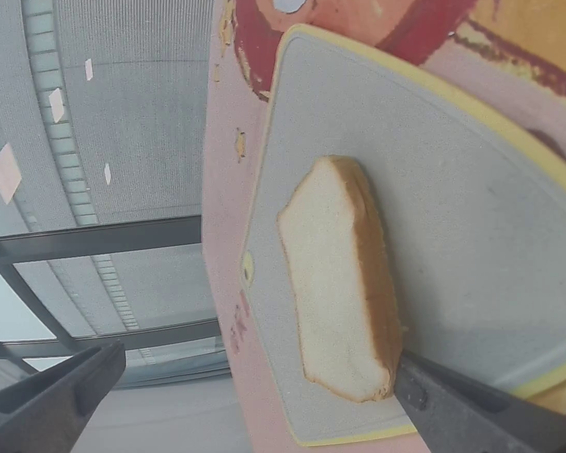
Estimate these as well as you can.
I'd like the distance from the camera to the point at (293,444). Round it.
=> Around 22 cm.
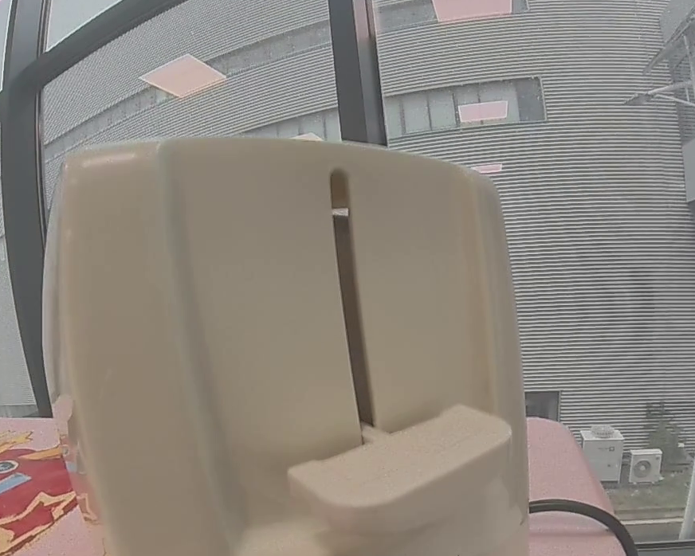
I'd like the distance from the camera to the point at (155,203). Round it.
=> Around 7 cm.
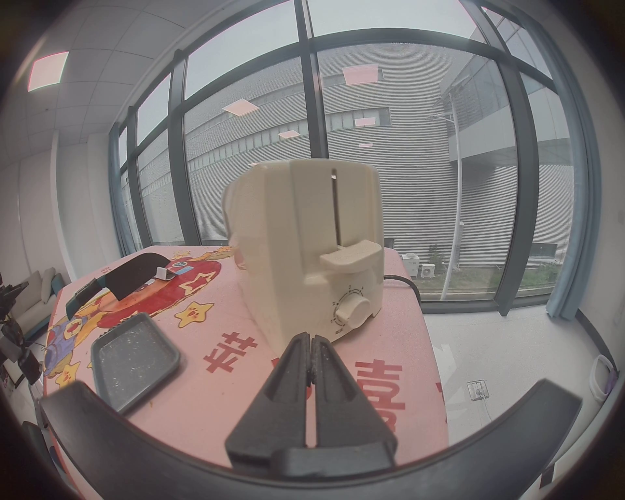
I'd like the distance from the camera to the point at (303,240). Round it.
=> Around 11 cm.
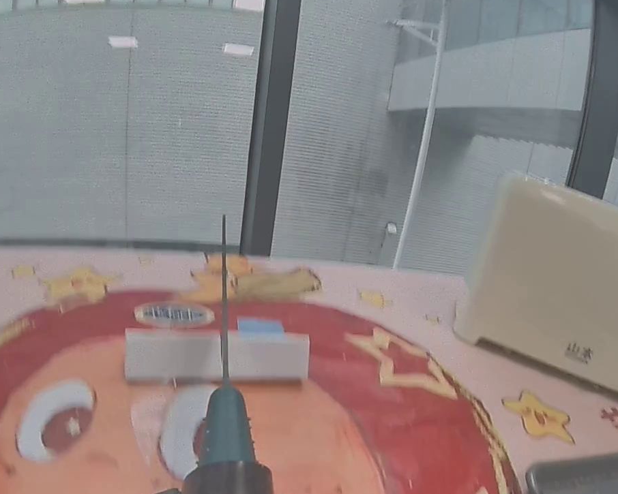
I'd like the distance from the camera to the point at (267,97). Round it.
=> Around 98 cm.
